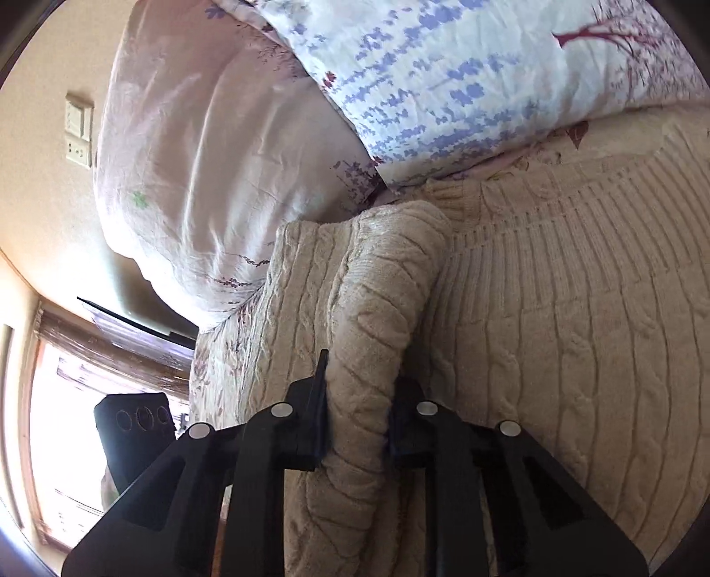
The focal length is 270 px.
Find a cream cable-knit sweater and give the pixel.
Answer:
(555,333)

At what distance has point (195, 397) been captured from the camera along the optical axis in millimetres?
517

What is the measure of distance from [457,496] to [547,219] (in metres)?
0.120

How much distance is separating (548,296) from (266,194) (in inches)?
8.45

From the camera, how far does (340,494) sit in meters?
0.075

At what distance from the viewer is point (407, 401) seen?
0.284ft

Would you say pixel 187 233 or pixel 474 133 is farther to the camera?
pixel 187 233

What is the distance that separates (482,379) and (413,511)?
69 millimetres

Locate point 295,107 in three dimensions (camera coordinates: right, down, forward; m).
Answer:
(-0.045, -0.138, 0.172)

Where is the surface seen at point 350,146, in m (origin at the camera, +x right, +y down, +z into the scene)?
(-0.003, -0.109, 0.192)

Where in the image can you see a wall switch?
(79, 133)

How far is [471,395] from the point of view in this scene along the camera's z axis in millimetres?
105

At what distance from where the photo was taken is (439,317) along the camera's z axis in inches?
5.29

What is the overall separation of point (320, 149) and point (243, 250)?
0.450 feet

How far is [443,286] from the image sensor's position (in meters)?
0.140

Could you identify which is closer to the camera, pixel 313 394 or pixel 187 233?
pixel 313 394

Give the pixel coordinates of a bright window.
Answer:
[58, 422]

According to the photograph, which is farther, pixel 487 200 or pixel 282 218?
pixel 282 218

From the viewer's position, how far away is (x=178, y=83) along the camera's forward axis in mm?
138

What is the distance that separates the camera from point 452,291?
0.441 ft
